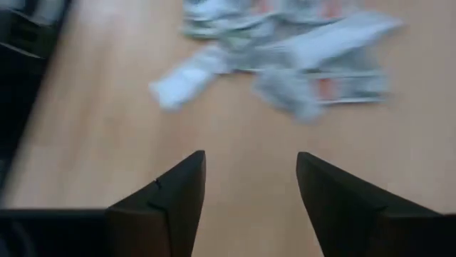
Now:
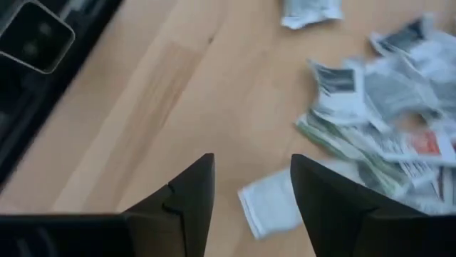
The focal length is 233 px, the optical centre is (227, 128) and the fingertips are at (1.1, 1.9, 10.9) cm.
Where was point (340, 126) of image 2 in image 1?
[208, 21]
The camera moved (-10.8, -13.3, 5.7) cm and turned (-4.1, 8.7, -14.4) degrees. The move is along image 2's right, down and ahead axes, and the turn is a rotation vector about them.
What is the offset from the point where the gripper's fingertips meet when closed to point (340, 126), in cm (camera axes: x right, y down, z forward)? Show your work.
In image 1: (208, 21)
Lens distortion: small
Without the rotation = (208, 21) rotated by (4.1, -8.7, 14.4) degrees = (202, -8)
Parallax in x = 202 - 340 = -138 px
Pixels from centre = 202 - 227 = -25 px
Depth = (focal length * move right - pixels from centre * move ahead) / parallax = (233 * (-10.8) - (-25) * 5.7) / (-138) = (-2516.4 - (-142.5)) / (-138) = -2373.9 / (-138) = 17.2 cm
Right of the camera = (x - centre x) * depth / focal length = (340 - 227) * 17.2 / 233 = 8.3 cm
Down from the camera = (y - centre y) * depth / focal length = (126 - 128) * 17.2 / 233 = -0.1 cm
From the fingertips = (right, down, depth) - fingertips = (8.3, -0.1, 17.2) - (1.1, 1.9, 10.9) = (7.2, -2.0, 6.3) cm
Between the fingers? no
